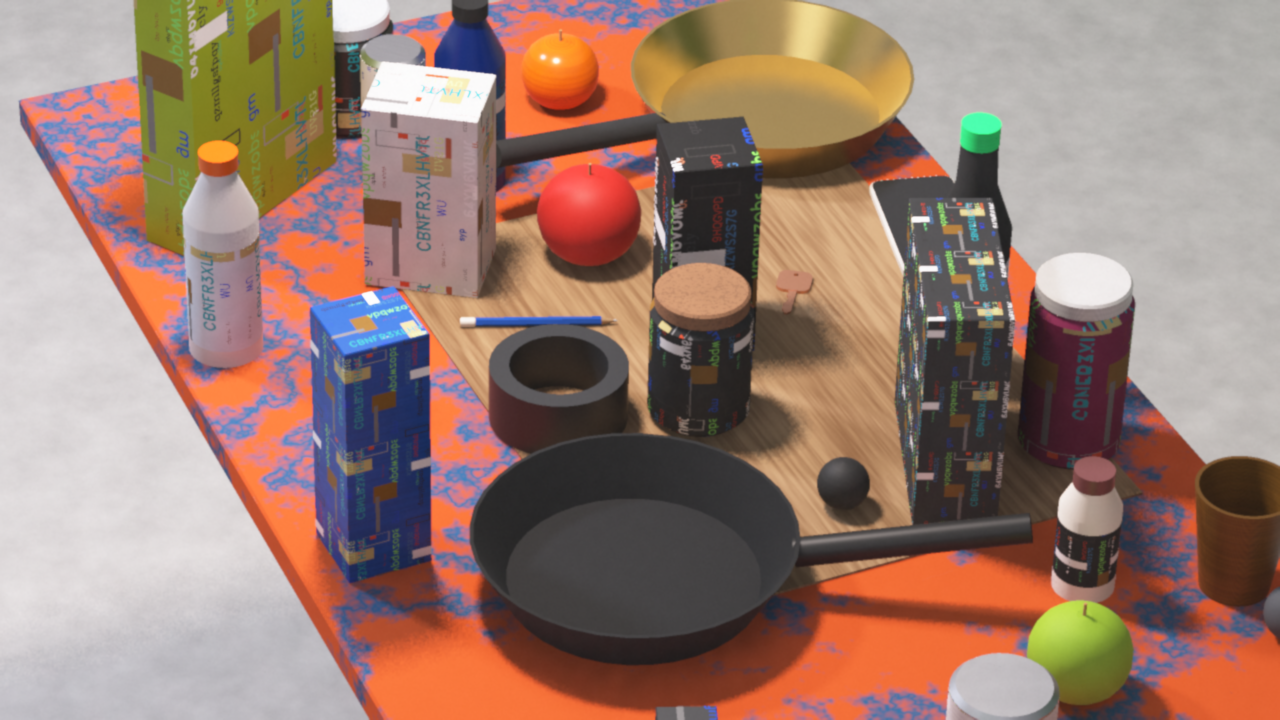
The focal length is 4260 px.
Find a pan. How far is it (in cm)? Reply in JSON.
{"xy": [664, 545], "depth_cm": 313.5}
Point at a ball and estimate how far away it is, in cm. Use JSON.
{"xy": [843, 483], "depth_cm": 315.5}
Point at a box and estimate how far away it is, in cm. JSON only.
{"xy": [371, 433], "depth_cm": 303.0}
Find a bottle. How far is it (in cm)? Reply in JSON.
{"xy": [1088, 533], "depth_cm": 306.2}
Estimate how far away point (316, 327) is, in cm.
302.3
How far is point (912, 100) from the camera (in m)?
5.30
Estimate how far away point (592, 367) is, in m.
3.28
